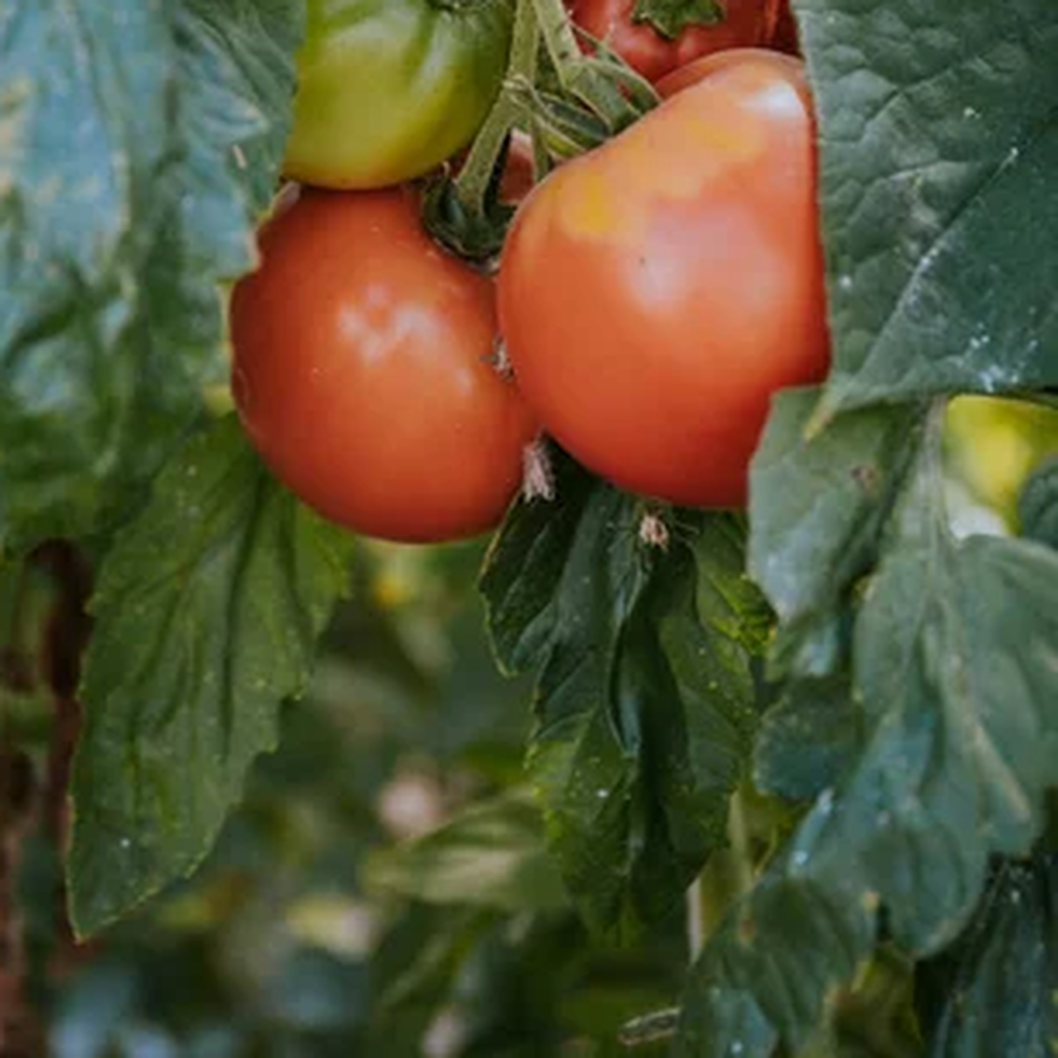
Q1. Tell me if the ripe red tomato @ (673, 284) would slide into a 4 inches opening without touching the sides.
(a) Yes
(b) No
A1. a

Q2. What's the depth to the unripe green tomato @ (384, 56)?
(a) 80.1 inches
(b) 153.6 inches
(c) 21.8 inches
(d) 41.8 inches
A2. c

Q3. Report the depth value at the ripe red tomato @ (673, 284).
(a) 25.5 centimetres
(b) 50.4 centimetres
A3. b

